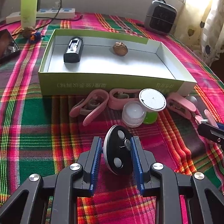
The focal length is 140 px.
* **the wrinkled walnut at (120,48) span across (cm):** 3.0
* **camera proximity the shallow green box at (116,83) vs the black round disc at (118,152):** black round disc
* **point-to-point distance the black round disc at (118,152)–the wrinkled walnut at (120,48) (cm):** 20.1
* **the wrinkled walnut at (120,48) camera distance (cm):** 24.4
